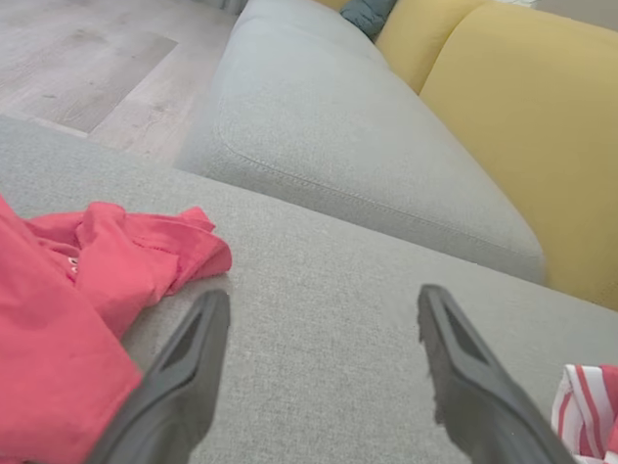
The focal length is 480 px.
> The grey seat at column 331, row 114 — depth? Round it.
About 77 cm
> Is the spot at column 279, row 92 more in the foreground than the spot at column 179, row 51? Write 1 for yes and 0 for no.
1
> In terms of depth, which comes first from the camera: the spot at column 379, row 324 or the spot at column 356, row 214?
The spot at column 379, row 324
